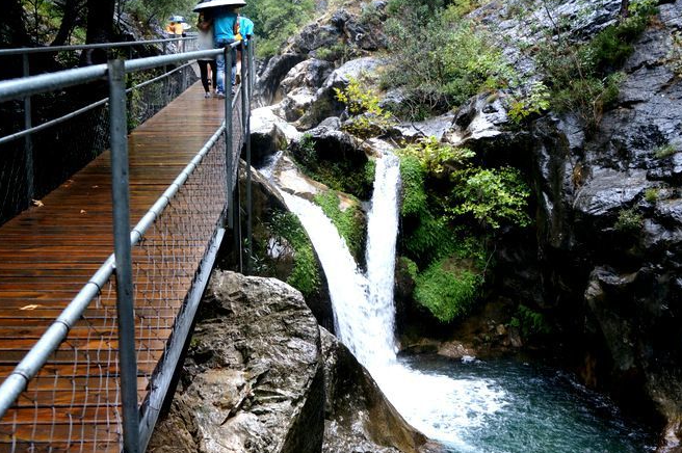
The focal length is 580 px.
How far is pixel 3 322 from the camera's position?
2.93 meters

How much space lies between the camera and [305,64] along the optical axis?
25852 millimetres

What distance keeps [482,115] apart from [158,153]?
25.9ft

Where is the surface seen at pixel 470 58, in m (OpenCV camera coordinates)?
(3.37, -4.36, 14.88)

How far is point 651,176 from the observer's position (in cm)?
904

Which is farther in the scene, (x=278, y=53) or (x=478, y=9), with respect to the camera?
(x=278, y=53)

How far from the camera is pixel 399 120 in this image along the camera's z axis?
51.5 ft

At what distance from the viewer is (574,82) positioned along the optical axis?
1104 cm

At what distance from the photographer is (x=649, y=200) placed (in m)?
8.70

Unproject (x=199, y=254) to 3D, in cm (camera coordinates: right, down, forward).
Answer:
(-96, 19, 392)

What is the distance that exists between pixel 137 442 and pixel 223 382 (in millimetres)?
2121

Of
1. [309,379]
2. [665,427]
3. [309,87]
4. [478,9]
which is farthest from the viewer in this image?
[309,87]

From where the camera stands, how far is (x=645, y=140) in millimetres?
9564

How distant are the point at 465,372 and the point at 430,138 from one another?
204 inches

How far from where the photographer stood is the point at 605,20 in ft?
41.1

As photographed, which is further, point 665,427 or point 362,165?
point 362,165

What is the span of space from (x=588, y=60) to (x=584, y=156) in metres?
2.37

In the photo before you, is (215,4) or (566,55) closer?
(215,4)

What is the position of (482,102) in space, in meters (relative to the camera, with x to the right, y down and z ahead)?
(3.16, -2.76, 12.74)

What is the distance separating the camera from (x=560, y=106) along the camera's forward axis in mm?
10922

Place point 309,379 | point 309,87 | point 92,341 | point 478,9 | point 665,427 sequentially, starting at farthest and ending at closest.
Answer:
point 309,87 → point 478,9 → point 665,427 → point 309,379 → point 92,341

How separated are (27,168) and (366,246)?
739cm

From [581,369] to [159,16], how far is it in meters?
17.6
